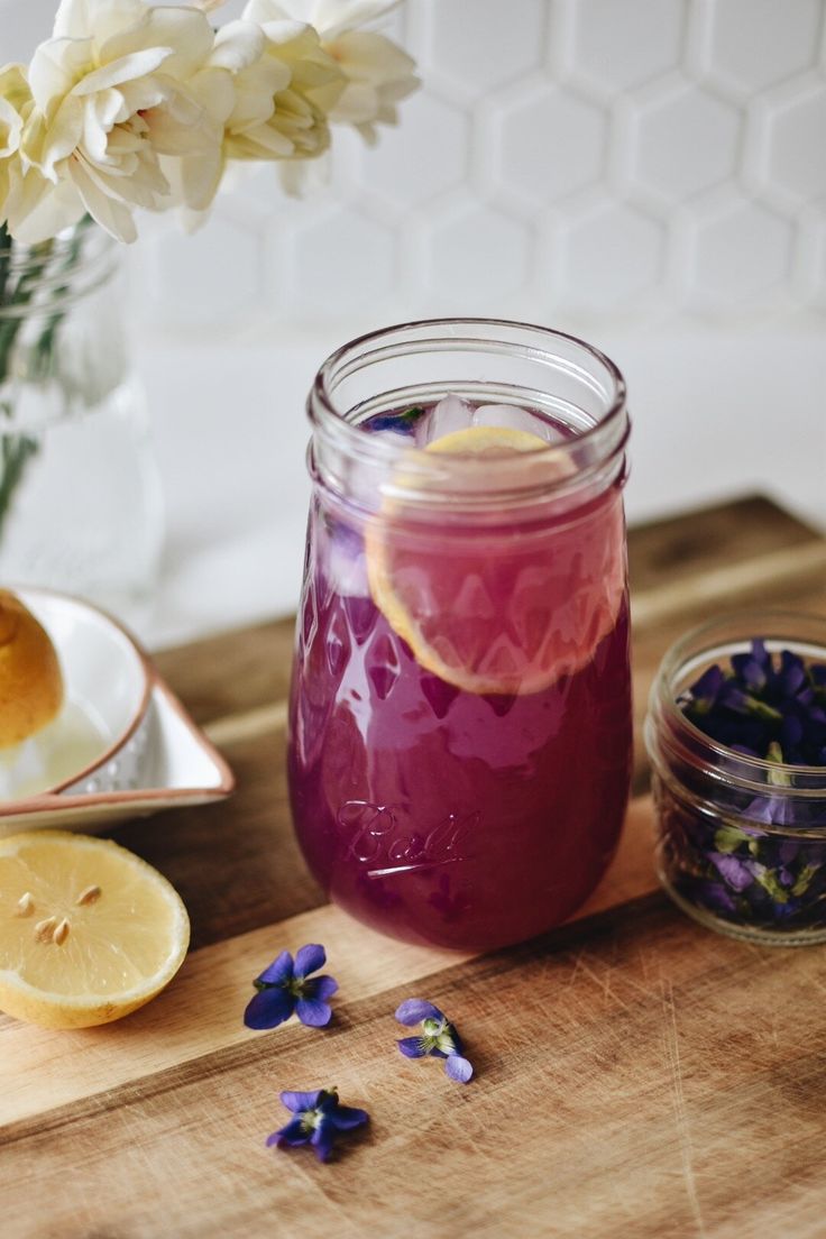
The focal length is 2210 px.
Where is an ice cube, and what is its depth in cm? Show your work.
Location: (511, 419)
Edge pixels: (476, 412), (547, 427)
Apparent span = √((547 - 476)² + (427 - 412)²) = 73 px
Physical span ≈ 2.0 cm
Distance = focal length · physical span / apparent span = 2210 · 2.0 / 73 = 60.5 cm
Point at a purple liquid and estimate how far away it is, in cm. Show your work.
Location: (452, 758)
Edge pixels: (322, 493), (534, 932)
Apparent span = √((534 - 322)² + (932 - 493)²) = 488 px
Physical span ≈ 13.4 cm
Distance = focal length · physical span / apparent span = 2210 · 13.4 / 488 = 60.7 cm
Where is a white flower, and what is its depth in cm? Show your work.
Location: (284, 95)
Edge pixels: (266, 158), (302, 24)
Apparent span = √((302 - 266)² + (158 - 24)²) = 139 px
Physical span ≈ 3.9 cm
Distance = focal length · physical span / apparent span = 2210 · 3.9 / 139 = 62.0 cm
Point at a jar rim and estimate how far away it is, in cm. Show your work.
Location: (461, 466)
Edge pixels: (310, 392), (630, 424)
Apparent span = √((630 - 310)² + (424 - 392)²) = 322 px
Physical span ≈ 8.5 cm
Distance = focal length · physical span / apparent span = 2210 · 8.5 / 322 = 58.3 cm
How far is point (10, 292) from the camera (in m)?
0.704
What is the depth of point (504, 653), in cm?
58.0
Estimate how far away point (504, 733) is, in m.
0.591
